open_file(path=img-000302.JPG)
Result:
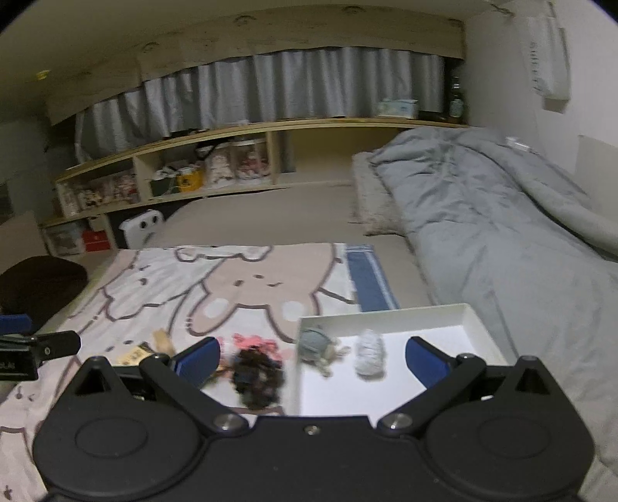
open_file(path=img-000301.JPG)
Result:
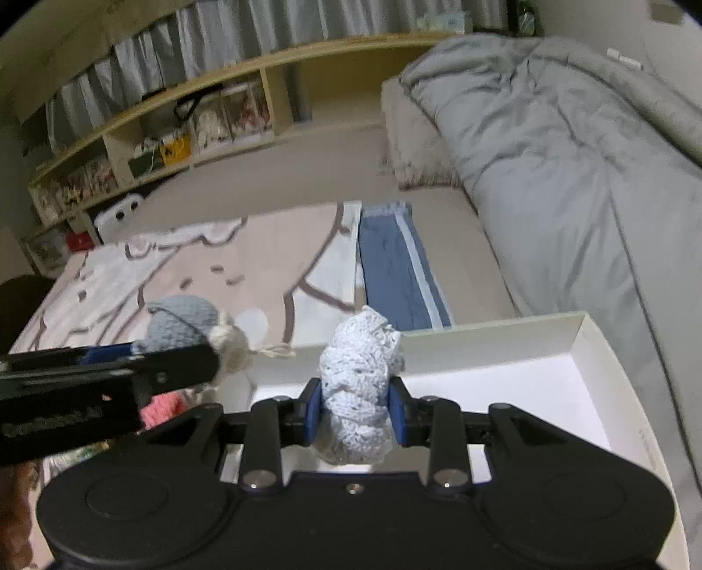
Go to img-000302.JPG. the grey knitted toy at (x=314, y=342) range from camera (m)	0.43
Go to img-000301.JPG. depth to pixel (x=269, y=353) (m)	0.26
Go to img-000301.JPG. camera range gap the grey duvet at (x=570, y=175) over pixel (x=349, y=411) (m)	0.21
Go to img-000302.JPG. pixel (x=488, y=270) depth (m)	0.49
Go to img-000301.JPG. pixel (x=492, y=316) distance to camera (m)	0.34
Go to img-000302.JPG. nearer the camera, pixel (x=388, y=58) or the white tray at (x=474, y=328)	white tray at (x=474, y=328)
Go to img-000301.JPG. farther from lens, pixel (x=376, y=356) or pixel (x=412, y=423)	pixel (x=376, y=356)
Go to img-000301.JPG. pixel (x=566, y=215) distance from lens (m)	0.29
